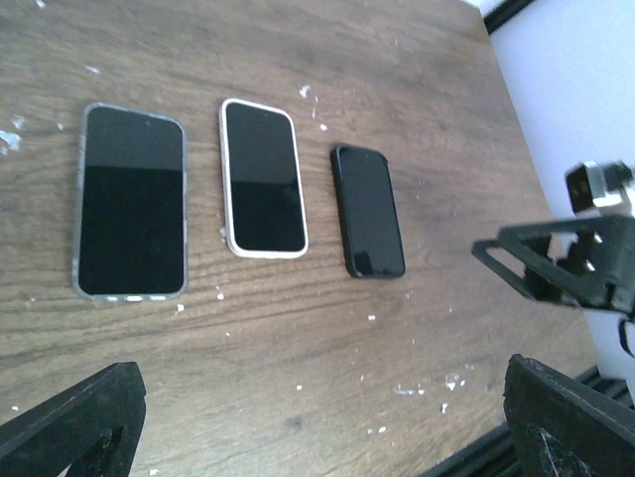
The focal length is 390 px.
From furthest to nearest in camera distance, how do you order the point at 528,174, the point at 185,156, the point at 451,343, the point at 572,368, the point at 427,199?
the point at 528,174 → the point at 572,368 → the point at 427,199 → the point at 451,343 → the point at 185,156

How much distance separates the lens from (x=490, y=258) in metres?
0.391

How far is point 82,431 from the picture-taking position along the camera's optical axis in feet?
0.235

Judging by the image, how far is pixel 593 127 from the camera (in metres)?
0.680

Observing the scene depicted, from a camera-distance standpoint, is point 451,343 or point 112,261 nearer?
point 112,261

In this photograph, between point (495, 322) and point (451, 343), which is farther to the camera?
point (495, 322)

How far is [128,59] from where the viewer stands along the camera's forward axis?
329 millimetres

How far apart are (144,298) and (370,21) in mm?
490

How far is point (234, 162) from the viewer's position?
1.131 feet

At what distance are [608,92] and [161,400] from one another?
810mm

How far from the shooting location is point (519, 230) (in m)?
0.299

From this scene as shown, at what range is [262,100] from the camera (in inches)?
15.65

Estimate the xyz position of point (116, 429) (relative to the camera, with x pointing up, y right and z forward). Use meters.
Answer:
(-0.040, -0.044, 0.083)

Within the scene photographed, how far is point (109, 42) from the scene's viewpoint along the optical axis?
324mm

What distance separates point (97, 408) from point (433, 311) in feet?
1.362

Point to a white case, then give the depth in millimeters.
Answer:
[264, 179], 356 millimeters

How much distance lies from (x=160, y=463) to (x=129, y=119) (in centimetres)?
25.2

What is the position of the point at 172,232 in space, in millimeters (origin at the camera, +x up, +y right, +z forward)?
(8, -114, 297)
